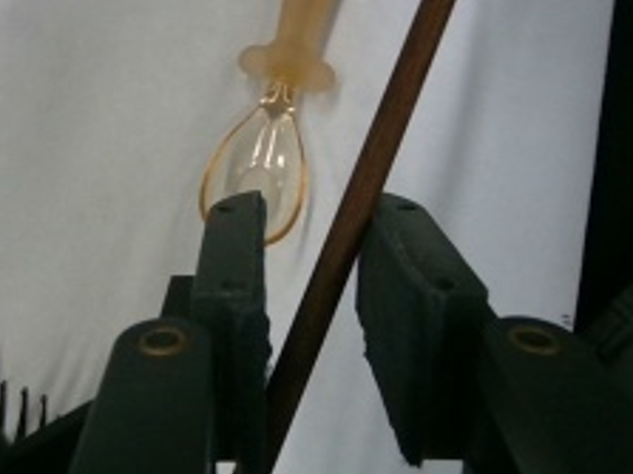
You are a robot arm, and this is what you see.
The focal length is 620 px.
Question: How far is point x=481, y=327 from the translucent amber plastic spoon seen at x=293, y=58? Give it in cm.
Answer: 11.5

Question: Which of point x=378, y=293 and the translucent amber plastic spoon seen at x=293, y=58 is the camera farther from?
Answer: translucent amber plastic spoon seen at x=293, y=58

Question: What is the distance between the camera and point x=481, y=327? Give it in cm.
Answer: 7.7

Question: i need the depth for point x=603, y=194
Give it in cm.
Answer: 24.4

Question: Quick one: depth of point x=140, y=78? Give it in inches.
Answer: 6.9

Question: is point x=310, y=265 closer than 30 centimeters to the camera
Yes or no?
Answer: Yes

